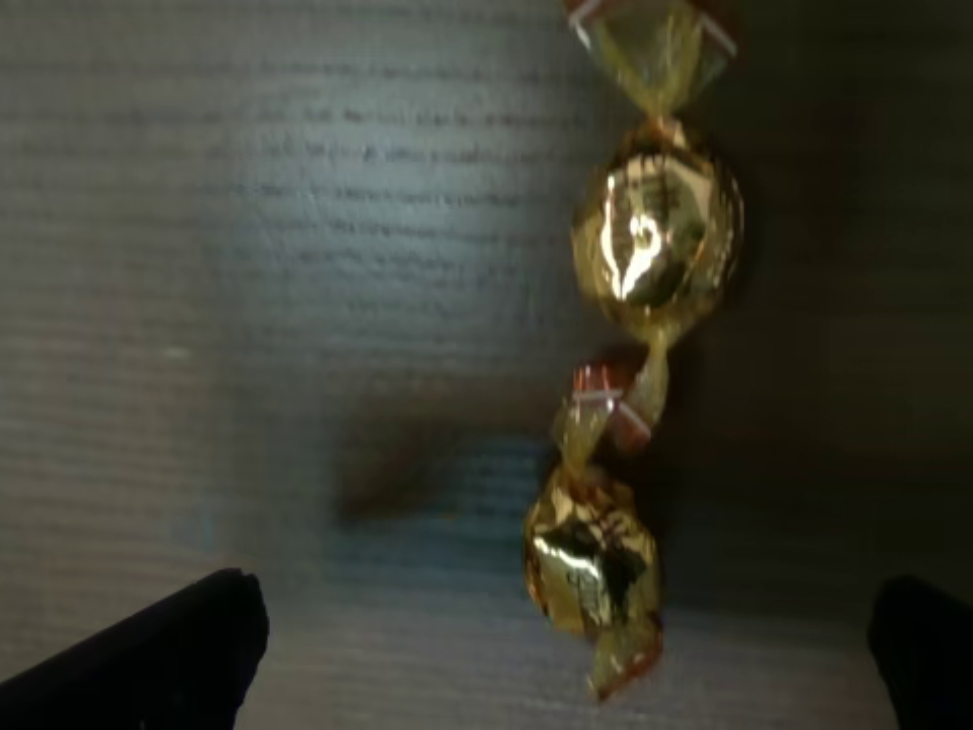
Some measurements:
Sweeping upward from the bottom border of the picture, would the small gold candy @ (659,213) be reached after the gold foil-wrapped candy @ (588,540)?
Yes.

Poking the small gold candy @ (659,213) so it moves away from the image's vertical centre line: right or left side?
Left.

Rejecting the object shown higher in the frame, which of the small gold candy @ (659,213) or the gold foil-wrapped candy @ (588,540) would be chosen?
The gold foil-wrapped candy.

